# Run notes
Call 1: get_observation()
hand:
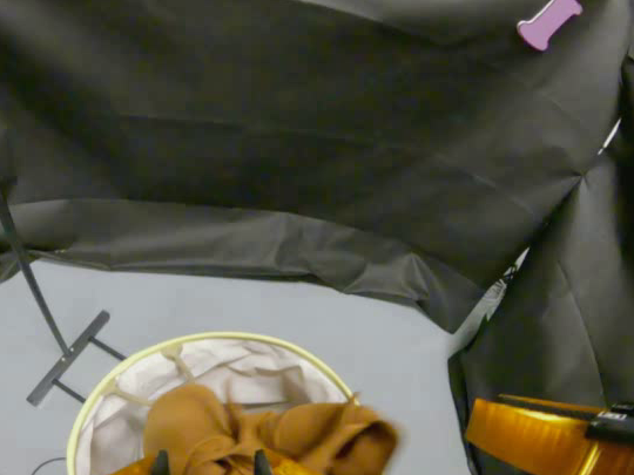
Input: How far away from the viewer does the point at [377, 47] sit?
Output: The point at [377, 47] sits about 540 millimetres away.
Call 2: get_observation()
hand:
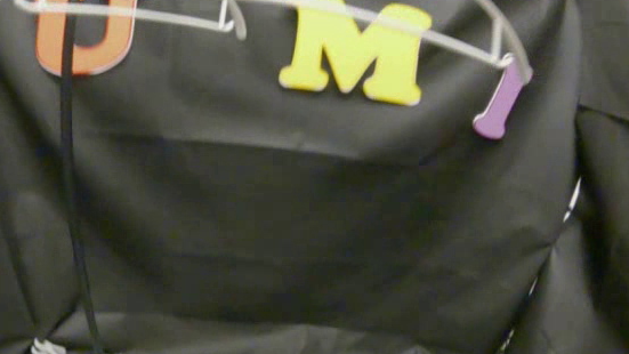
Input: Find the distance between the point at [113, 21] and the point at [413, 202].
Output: Straight line: 819 millimetres.
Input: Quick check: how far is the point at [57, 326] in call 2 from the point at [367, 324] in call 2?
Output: My estimate is 965 millimetres.
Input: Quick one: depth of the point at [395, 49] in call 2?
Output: Depth: 722 millimetres.
